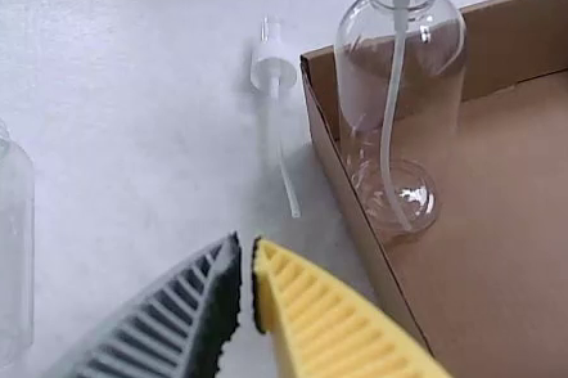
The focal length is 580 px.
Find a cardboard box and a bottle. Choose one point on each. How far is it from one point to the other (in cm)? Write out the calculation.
Cardboard box: at (545, 287), depth: about 20.9 cm
Bottle: at (400, 43), depth: about 17.0 cm
Offset in the image plane: about 10.1 cm
Depth offset = 20.9 - 17.0 = 3.9 cm
Distance = sqrt(offset in the image plane^2 + depth offset^2) = sqrt(10.1^2 + 3.9^2) = 10.8 cm
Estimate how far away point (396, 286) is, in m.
0.170
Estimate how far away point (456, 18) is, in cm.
17.7
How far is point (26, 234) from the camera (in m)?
0.250
